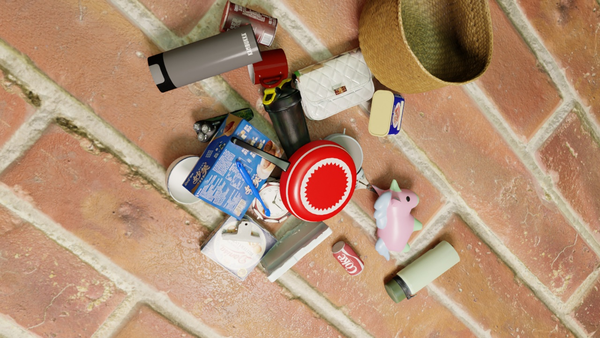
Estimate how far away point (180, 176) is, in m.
0.991
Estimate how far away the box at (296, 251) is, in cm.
110.7
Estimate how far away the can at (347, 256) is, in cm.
120.6
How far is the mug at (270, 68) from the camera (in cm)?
101.9
